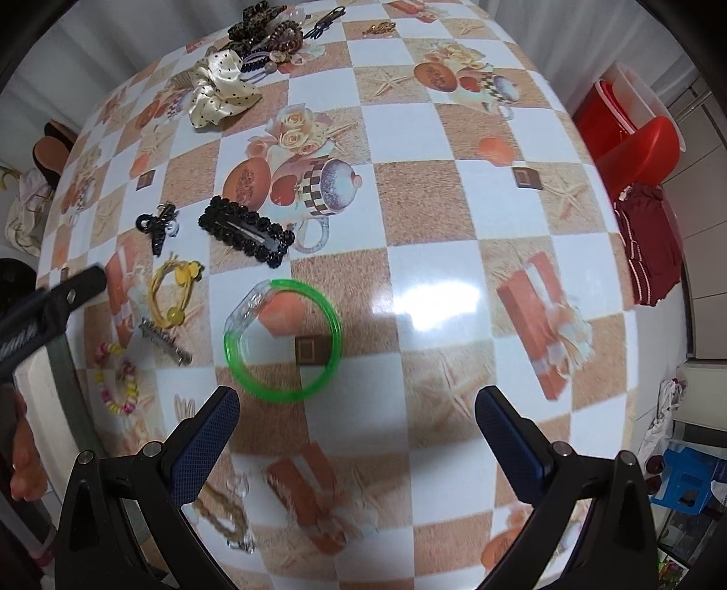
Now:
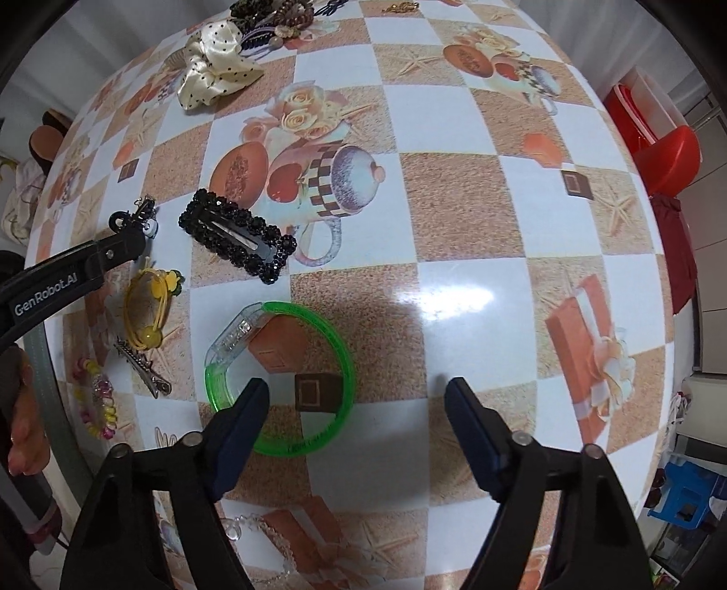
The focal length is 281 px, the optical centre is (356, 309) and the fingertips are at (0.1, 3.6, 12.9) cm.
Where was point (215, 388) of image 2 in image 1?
[232, 352]
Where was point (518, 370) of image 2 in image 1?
[475, 330]
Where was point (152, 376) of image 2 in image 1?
[175, 349]
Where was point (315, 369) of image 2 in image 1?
[311, 332]
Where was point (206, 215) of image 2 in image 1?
[221, 216]
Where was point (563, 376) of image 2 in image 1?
[518, 336]
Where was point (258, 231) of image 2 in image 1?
[264, 228]
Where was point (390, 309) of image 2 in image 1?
[367, 283]
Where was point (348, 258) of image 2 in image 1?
[334, 245]
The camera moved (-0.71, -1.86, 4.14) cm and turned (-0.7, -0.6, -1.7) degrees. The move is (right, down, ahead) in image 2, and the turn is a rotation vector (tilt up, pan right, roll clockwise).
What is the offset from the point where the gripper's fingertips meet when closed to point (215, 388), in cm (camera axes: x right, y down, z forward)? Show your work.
Match in image 1: (232, 352)
Lens distortion: too large to triangulate
Depth ≈ 13.2 cm
Right of the camera ≈ -7.5 cm
Down from the camera ≈ 4.2 cm
Offset = (right, down, depth) - fingertips = (-7.5, 4.2, 13.2) - (0.1, 3.6, 12.9) = (-7.6, 0.6, 0.3) cm
Would the fingertips close on that exact spot? no
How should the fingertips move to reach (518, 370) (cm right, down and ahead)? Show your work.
Match in image 1: (475, 330)
Lens distortion: too large to triangulate
Depth ≈ 12.6 cm
Right of the camera ≈ 8.4 cm
Down from the camera ≈ 3.2 cm
Offset = (right, down, depth) - fingertips = (8.4, 3.2, 12.6) - (0.1, 3.6, 12.9) = (8.3, -0.4, -0.3) cm
Would the fingertips close on that exact spot? no
